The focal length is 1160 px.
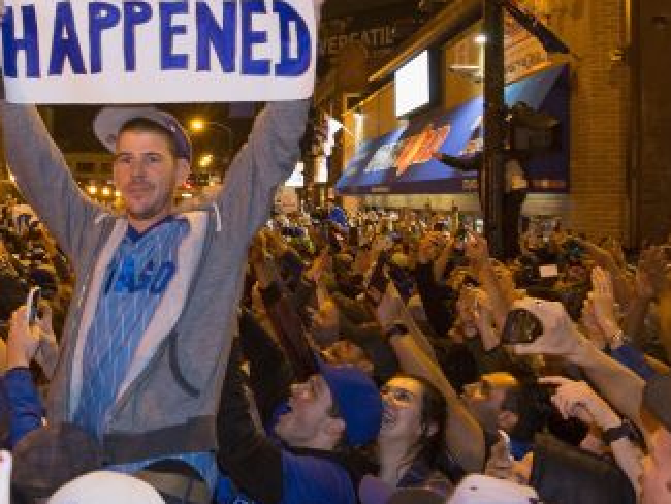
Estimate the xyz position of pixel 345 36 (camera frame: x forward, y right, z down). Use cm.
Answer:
(7235, 52, -1321)

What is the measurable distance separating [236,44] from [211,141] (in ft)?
247

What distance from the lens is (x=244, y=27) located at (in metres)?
4.48

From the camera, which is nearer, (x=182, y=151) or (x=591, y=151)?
(x=182, y=151)

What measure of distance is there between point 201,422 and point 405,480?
173cm

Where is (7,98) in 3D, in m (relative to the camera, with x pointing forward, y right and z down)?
(4.31, -1.25, -0.59)

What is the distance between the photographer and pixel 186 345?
3754 millimetres

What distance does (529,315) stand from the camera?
14.3ft

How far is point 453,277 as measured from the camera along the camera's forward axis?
12064mm

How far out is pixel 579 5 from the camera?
2145 centimetres

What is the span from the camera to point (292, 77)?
4.30m

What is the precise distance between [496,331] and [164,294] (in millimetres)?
4062

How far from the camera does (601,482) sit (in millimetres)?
3884

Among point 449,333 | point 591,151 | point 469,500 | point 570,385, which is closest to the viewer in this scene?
point 469,500

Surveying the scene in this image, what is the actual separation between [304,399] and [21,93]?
1.85m

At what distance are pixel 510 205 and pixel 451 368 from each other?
5.70 metres

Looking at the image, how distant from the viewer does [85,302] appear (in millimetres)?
3913

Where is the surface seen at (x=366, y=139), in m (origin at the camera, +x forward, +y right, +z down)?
(50.24, 1.23, -4.78)

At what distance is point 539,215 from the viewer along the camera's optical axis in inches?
934

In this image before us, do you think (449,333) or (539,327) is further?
(449,333)

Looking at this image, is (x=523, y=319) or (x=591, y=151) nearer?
(x=523, y=319)

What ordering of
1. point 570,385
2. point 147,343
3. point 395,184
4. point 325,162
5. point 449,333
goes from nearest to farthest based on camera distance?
1. point 147,343
2. point 570,385
3. point 449,333
4. point 395,184
5. point 325,162

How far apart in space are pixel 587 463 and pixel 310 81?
164cm
